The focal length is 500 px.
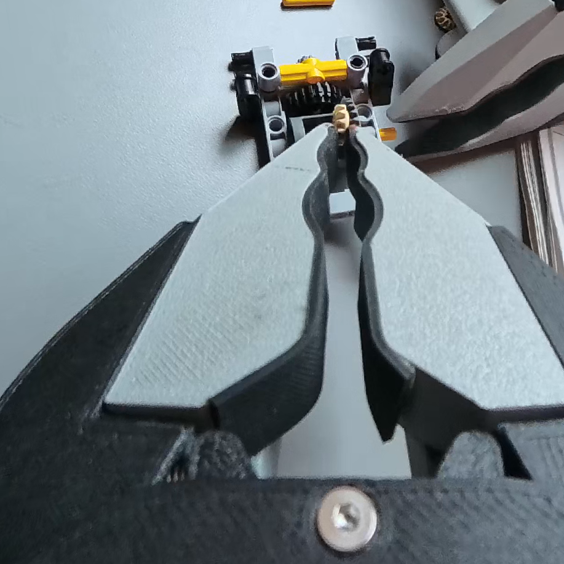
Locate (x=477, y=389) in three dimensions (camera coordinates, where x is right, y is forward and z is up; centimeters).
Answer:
(2.7, 6.8, -1.4)

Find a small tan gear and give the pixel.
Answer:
(341,118)

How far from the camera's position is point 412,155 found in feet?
0.598

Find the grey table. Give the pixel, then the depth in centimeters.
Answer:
(41, 3), 17.0 centimeters

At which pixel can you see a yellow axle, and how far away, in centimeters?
(308, 0), 19.0 centimeters

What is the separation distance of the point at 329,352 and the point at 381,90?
9.2 centimetres

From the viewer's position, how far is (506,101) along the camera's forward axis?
0.175 m

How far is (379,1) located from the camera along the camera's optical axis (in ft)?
0.665

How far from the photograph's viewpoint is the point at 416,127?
191 millimetres

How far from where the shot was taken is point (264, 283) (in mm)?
86

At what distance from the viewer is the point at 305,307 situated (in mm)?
81

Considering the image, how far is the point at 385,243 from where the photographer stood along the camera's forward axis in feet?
0.297

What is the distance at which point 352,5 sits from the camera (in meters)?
0.199

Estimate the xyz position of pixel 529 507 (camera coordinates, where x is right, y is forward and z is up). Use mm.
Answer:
(26, 54, -23)
